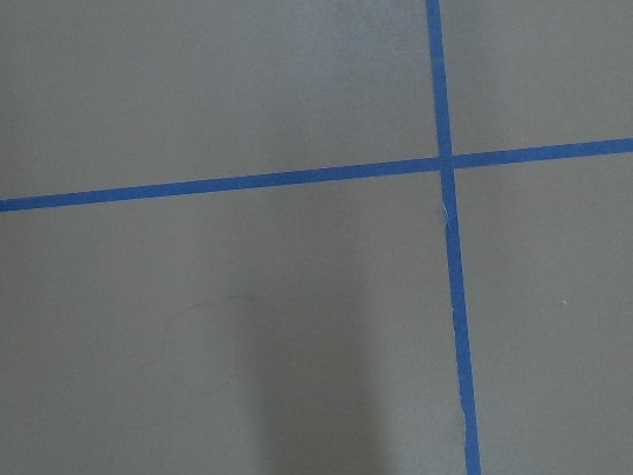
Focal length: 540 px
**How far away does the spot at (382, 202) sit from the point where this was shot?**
16.1 inches.

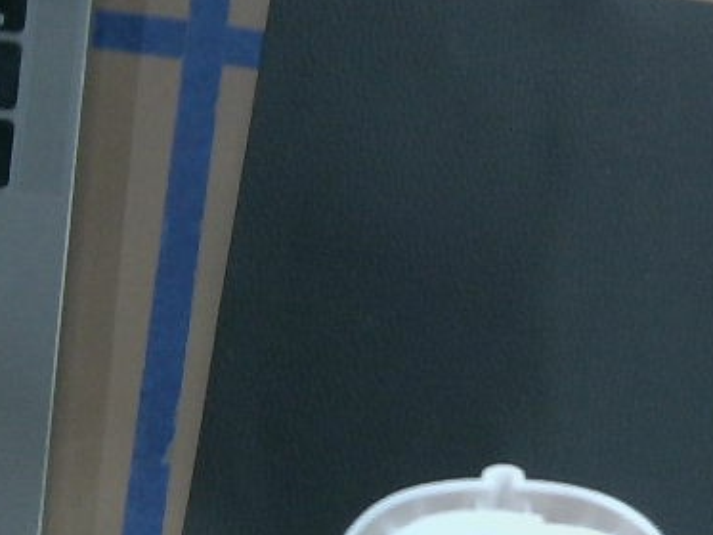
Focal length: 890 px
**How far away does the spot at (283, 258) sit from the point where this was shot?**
8.9 inches.

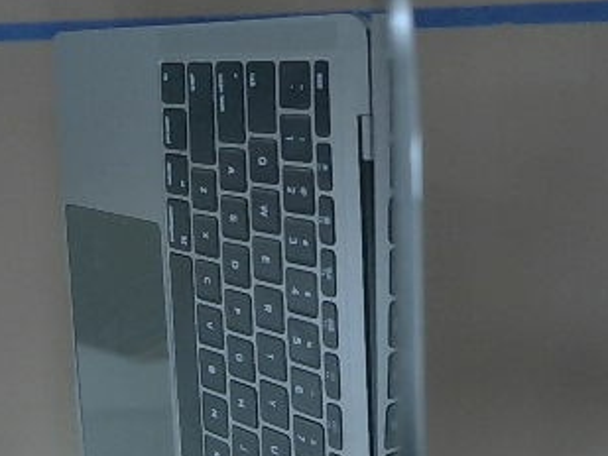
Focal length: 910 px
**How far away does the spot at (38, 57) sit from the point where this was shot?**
19.6 inches.

